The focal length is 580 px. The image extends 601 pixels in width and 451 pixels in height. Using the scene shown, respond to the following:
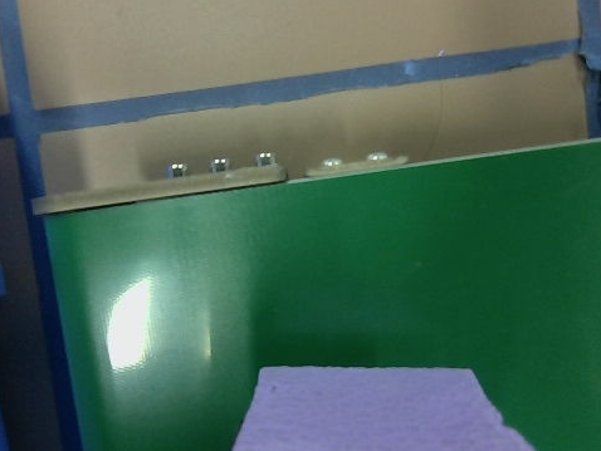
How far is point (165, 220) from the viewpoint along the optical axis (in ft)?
0.590

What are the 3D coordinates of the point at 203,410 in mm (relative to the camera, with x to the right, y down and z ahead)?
(-30, 58, 182)

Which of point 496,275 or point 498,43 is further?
point 498,43

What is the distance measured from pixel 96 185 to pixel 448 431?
18.4cm

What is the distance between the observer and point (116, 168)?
25.1cm

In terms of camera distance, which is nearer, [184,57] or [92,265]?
[92,265]

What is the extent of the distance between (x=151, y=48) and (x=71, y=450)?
177 mm

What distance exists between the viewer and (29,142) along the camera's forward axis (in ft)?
0.826

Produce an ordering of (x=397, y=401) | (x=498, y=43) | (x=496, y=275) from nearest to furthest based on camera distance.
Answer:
1. (x=397, y=401)
2. (x=496, y=275)
3. (x=498, y=43)

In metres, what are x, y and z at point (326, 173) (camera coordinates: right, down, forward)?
(0.008, -0.016, 0.179)

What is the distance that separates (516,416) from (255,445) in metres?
0.097

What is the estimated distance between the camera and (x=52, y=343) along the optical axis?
0.255 meters

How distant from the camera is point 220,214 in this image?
17.9 centimetres

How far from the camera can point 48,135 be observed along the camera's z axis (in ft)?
0.825

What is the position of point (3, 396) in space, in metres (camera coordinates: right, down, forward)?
(-0.130, 0.075, 0.257)

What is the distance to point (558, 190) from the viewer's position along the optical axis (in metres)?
0.174

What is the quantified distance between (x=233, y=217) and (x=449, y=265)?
68mm

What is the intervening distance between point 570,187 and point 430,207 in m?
0.043

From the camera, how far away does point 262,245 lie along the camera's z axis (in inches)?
7.04

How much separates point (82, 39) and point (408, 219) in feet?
0.533

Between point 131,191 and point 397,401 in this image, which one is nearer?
point 397,401

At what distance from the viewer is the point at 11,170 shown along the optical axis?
25.3 centimetres

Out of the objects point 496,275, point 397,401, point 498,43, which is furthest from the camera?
point 498,43
